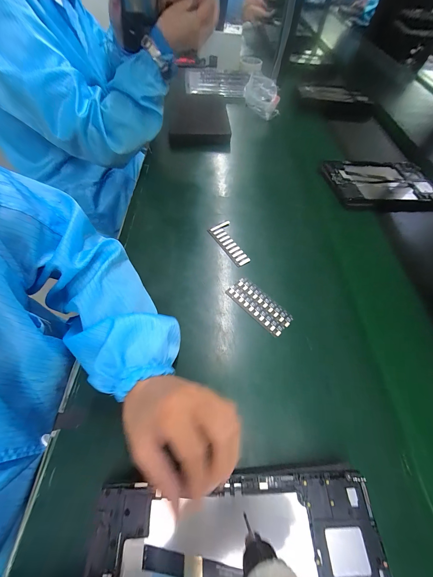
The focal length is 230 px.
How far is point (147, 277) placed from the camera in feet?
1.18

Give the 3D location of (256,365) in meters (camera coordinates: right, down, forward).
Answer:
(0.050, 0.097, 0.286)

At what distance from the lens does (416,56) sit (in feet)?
3.49

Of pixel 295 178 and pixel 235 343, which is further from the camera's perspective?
pixel 295 178

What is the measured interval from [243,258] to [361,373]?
22.5 centimetres

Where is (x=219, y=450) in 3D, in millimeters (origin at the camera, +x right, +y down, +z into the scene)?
(2, 125, 174)

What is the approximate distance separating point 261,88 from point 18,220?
2.453 ft

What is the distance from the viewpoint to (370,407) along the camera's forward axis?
266mm

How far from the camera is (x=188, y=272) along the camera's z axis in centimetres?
36.4

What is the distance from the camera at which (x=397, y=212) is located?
0.47 metres

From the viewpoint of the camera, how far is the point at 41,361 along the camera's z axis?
24.5 cm

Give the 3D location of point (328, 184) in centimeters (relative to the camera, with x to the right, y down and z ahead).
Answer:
(23.4, -21.7, 47.3)

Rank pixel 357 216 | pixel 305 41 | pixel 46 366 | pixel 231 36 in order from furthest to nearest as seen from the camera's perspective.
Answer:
1. pixel 305 41
2. pixel 231 36
3. pixel 357 216
4. pixel 46 366

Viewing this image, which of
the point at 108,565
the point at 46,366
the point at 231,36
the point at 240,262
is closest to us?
the point at 108,565

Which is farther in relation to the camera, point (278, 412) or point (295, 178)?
point (295, 178)

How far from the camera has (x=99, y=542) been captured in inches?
7.32

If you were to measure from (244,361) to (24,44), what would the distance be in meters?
0.61

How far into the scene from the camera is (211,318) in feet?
1.04

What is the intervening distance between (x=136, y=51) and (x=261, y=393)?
0.62 metres

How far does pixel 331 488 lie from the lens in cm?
20.6

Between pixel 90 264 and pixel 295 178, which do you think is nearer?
pixel 90 264

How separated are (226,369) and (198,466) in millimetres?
122

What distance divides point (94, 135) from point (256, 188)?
0.34 m
